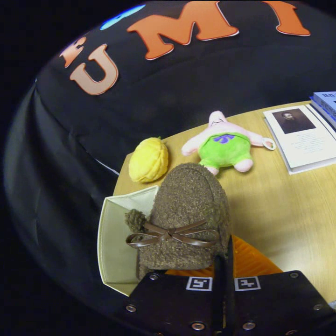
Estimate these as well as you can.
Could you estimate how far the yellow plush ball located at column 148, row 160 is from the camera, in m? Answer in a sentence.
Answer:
Seen from the camera, the yellow plush ball located at column 148, row 160 lies at a depth of 0.500 m.
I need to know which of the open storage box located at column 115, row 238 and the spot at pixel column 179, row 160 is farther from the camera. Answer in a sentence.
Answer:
Of the open storage box located at column 115, row 238 and the spot at pixel column 179, row 160, the one with the larger depth is the spot at pixel column 179, row 160.
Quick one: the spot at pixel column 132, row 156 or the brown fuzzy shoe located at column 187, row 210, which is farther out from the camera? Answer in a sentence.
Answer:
Given the brown fuzzy shoe located at column 187, row 210 and the spot at pixel column 132, row 156, the farther one from the lens is the spot at pixel column 132, row 156.
